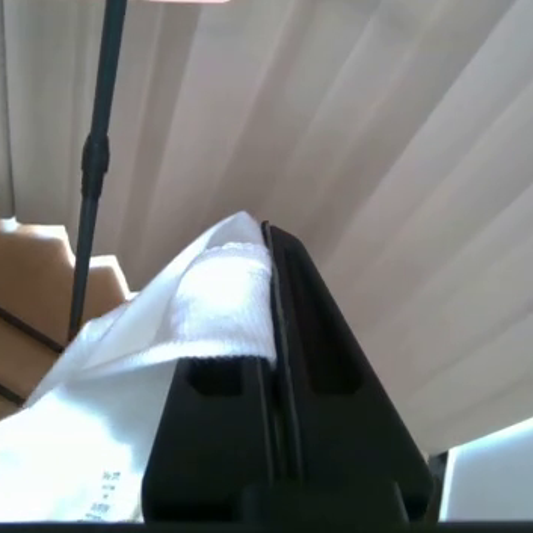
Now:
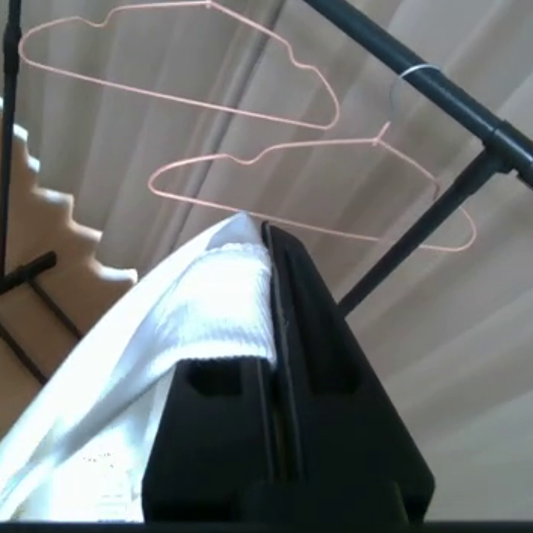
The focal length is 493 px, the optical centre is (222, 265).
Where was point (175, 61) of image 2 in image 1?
out of view
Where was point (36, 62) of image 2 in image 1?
out of view
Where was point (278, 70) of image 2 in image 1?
out of view
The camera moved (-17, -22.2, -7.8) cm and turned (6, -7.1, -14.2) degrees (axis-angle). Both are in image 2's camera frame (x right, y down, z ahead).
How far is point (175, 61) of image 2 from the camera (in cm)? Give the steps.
Same point in image 1: out of view, so can't triangulate
Depth by eye ~ 109.3 cm
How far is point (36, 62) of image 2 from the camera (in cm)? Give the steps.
Same point in image 1: out of view, so can't triangulate
Depth by eye ~ 148.9 cm
